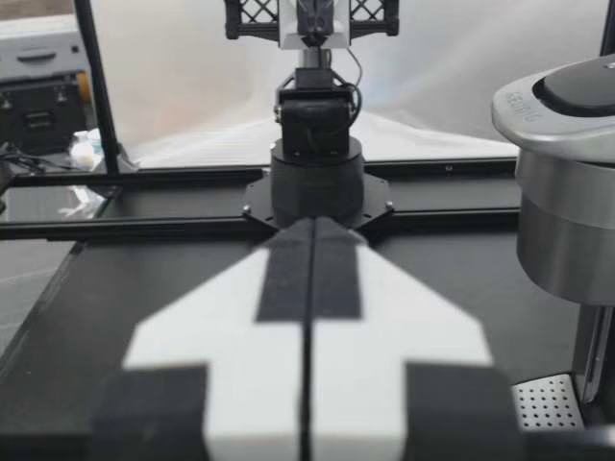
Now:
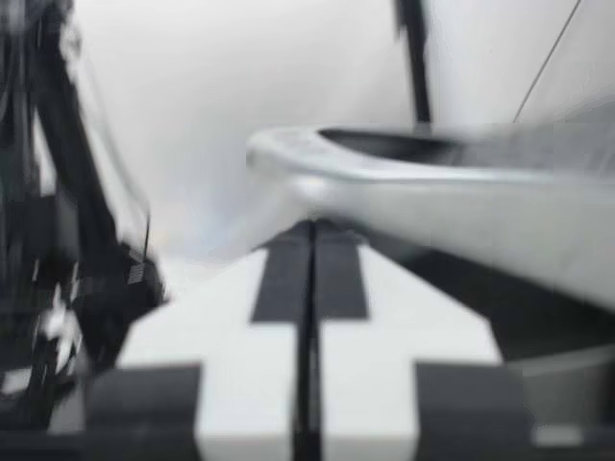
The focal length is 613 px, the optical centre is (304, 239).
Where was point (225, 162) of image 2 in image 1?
[418, 21]
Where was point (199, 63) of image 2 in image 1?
out of view
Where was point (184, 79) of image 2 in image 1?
out of view
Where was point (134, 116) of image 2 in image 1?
out of view
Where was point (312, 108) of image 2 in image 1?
out of view
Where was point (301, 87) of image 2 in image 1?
out of view
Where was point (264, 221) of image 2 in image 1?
[437, 84]
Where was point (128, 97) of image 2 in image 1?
out of view
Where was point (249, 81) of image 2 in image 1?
out of view
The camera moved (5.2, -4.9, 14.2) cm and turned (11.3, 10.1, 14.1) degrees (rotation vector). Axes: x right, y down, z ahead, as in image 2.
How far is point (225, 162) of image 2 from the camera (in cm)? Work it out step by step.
In image 1: (418, 21)
Lens distortion: small
Corrected for the turn = (418, 21) rotated by (-11.3, -10.1, -14.1) degrees = (268, 144)
Parallax in x = 268 - 225 = 43 px
Pixels from centre = 268 - 304 = -36 px
Depth = (focal length × move right - pixels from centre × move ahead) / parallax = (613 × 5.2 - (-36) × 14.2) / 43 = (3187.6 - (-511.2)) / 43 = 3698.8 / 43 = 86.0 cm
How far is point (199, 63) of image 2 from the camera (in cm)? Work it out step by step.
In image 1: out of view, so can't triangulate
Depth ≈ 78.8 cm
